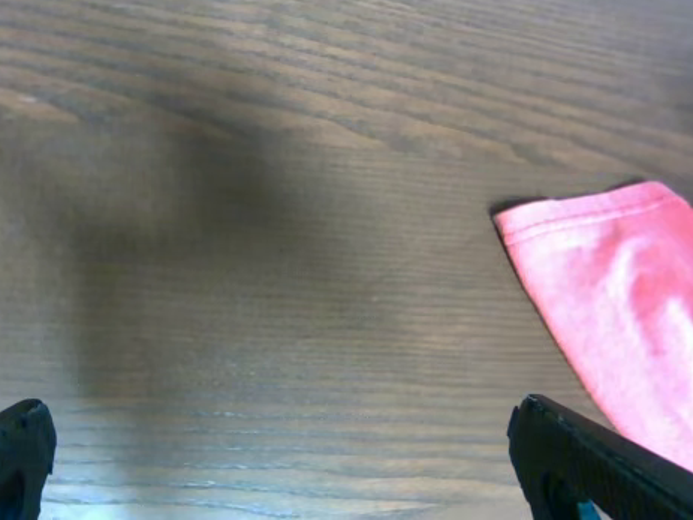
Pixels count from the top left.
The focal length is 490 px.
Q1. Which way — right or left — should the gripper move to back off from the coral cloth at pixel (636,271)?
(A) right (B) left
A1. B

Q2. Moving the gripper 0.07 m ahead, are its fingertips left short of the coral cloth at pixel (636,271)?
(A) Yes (B) No
A2. A

